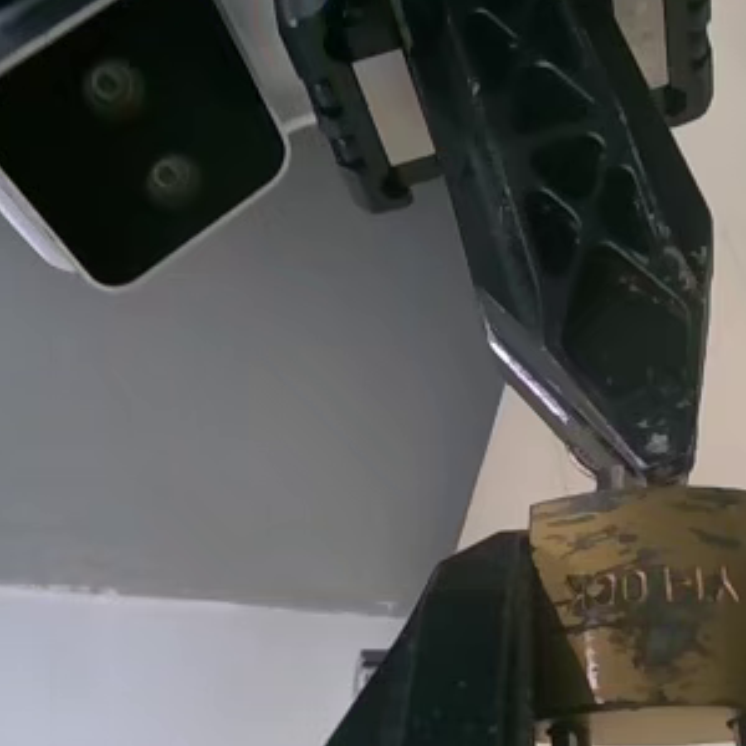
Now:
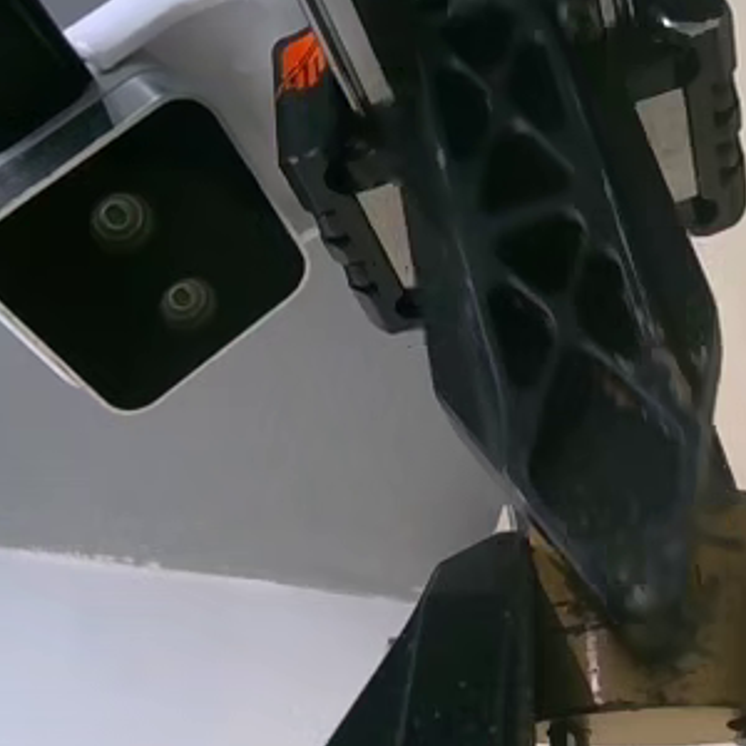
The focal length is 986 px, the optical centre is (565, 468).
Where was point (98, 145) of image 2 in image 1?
moved
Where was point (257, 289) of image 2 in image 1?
moved
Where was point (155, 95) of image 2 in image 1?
moved
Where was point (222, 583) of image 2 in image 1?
[185, 606]
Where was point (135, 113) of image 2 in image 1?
moved
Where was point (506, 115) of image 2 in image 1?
moved
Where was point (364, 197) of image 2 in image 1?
moved
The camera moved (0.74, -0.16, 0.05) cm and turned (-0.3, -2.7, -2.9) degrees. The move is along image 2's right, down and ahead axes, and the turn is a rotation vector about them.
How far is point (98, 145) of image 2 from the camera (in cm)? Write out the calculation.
In image 1: it moved, so can't triangulate
Depth by eye ≈ 14.1 cm
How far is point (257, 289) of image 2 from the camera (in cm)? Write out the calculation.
In image 1: it moved, so can't triangulate
Depth by eye ≈ 16.3 cm
